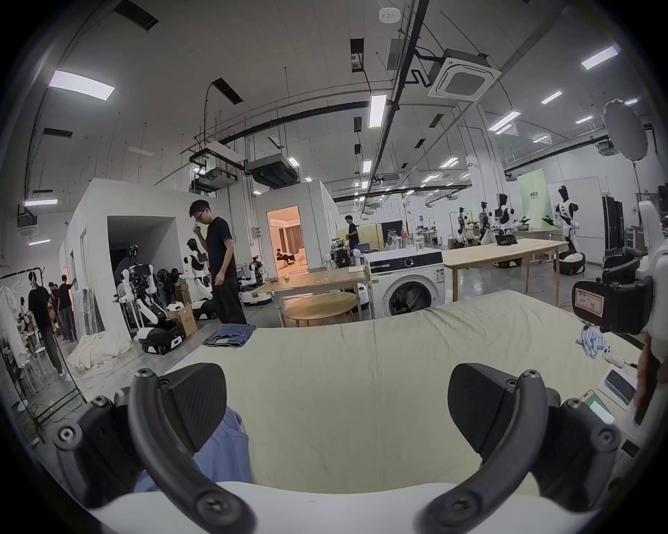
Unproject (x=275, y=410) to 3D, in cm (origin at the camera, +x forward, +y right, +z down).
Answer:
(47.8, -17.6, 43.0)

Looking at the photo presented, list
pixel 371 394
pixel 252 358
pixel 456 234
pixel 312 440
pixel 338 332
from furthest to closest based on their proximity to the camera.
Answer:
1. pixel 456 234
2. pixel 338 332
3. pixel 252 358
4. pixel 371 394
5. pixel 312 440

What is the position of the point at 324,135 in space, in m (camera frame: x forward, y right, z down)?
(6.284, -0.384, -4.913)

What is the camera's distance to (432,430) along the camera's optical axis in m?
0.33

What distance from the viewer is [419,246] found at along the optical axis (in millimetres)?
1461

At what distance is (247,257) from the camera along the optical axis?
578.9 cm

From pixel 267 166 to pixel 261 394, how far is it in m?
5.42

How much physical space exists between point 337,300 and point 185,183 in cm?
582.8

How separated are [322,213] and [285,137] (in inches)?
124.05

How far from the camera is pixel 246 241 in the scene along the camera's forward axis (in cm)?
573.9

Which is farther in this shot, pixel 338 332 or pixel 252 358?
pixel 338 332

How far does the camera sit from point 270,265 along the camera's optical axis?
6592 millimetres

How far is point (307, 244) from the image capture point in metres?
6.40

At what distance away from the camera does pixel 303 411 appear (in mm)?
474

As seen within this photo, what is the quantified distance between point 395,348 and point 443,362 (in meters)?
0.21

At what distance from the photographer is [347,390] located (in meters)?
0.55

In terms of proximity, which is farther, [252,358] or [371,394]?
[252,358]

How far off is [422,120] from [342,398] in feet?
27.87

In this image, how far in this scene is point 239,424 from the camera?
40.8 cm

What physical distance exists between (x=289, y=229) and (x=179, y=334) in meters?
5.15

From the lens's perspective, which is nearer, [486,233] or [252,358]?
[252,358]

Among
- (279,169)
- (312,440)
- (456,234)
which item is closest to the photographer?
(312,440)

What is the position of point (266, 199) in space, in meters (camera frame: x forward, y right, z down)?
(6.245, -2.304, -2.313)
